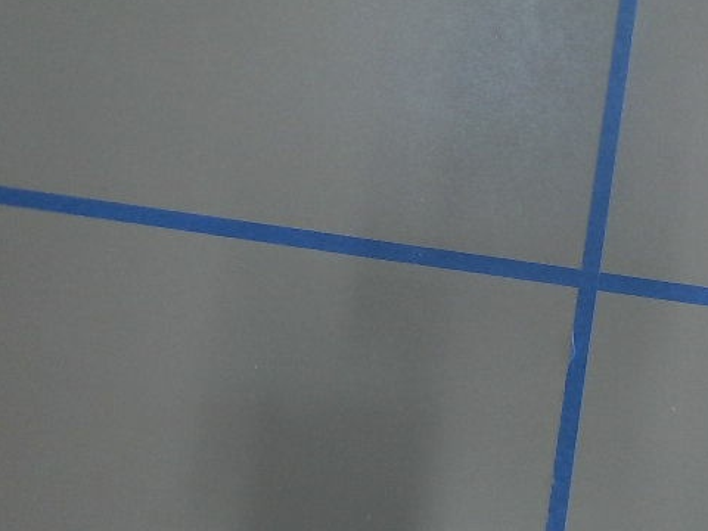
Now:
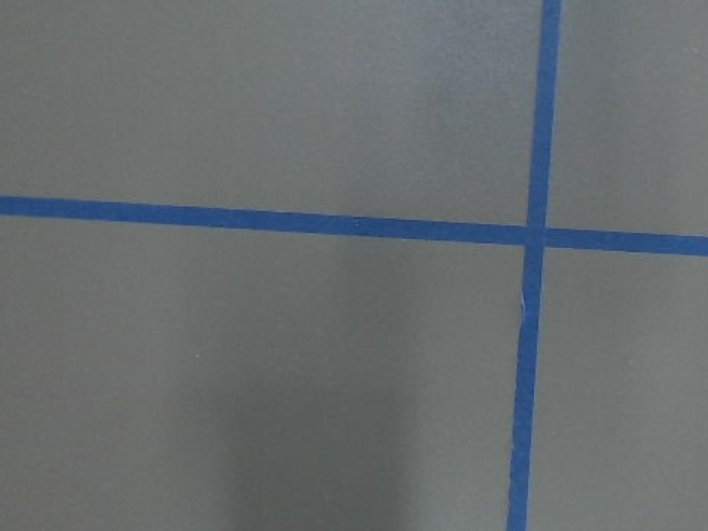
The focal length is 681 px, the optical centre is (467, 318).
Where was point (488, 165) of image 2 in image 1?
[549, 209]
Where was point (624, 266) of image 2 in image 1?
[672, 315]
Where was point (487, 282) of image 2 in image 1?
[540, 319]
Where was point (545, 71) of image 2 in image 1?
[609, 125]
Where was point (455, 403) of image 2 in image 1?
[499, 434]
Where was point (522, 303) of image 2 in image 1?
[572, 342]
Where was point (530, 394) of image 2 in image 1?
[573, 431]
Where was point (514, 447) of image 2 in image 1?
[553, 482]
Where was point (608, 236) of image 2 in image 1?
[659, 285]
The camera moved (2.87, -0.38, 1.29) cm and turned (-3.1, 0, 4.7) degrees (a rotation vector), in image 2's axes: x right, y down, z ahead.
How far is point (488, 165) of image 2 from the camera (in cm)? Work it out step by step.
Match in image 1: (549, 209)
Lens distortion: small
With the camera's turn undone = (549, 209) rotated by (3.1, 0, -4.7) degrees = (539, 164)
Disparity in x = 539 - 488 = 51 px
Pixels from centre = 539 - 467 = 72 px
Depth = (focal length * move right - pixels from centre * move ahead) / disparity = (681 * 2.87 - 72 * 1.29) / 51 = (1954.47 - 92.88) / 51 = 1861.59 / 51 = 36.5 cm
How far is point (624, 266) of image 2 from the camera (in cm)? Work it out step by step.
Match in image 1: (672, 315)
Lens distortion: small
With the camera's turn undone = (672, 315) rotated by (3.1, 0, -4.7) degrees = (670, 261)
Disparity in x = 670 - 624 = 46 px
Pixels from centre = 670 - 467 = 203 px
Depth = (focal length * move right - pixels from centre * move ahead) / disparity = (681 * 2.87 - 203 * 1.29) / 46 = (1954.47 - 261.87) / 46 = 1692.6 / 46 = 36.8 cm
